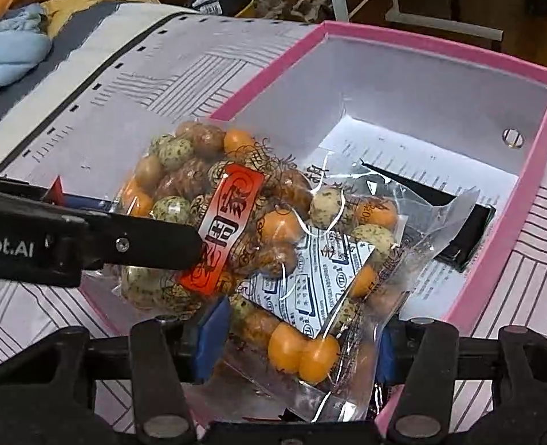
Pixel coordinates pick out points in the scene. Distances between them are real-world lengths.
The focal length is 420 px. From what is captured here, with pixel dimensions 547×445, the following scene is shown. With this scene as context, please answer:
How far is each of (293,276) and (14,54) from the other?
0.891 m

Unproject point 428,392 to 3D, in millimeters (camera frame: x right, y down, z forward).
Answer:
(26, 29, 65)

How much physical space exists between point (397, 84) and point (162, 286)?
0.865 ft

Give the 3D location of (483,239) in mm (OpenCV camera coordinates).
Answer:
(153, 13, 286)

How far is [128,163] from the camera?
18.10 inches

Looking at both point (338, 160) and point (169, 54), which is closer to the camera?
point (338, 160)

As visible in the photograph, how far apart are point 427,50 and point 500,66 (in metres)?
0.060

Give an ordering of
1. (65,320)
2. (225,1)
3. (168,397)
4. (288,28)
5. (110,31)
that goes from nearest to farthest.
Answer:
(168,397)
(65,320)
(288,28)
(110,31)
(225,1)

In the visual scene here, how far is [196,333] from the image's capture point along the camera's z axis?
4.25 inches

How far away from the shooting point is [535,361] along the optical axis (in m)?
0.074

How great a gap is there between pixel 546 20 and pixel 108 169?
4.696 ft

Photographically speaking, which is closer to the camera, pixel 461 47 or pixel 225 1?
pixel 461 47

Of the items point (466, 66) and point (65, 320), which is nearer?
point (466, 66)

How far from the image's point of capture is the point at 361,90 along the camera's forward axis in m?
0.371

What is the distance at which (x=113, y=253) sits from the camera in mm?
137

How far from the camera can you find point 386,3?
1169 millimetres

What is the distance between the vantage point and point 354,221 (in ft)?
0.477

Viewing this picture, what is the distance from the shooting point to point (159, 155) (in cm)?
20.1

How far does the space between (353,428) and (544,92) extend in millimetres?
270

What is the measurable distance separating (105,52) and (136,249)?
2.342 ft

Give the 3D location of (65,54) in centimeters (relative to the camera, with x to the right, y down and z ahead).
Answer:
(-44.6, -35.1, 78.3)

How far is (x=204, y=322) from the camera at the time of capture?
11.4cm

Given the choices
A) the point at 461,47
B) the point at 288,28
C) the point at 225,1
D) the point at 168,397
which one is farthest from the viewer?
the point at 225,1
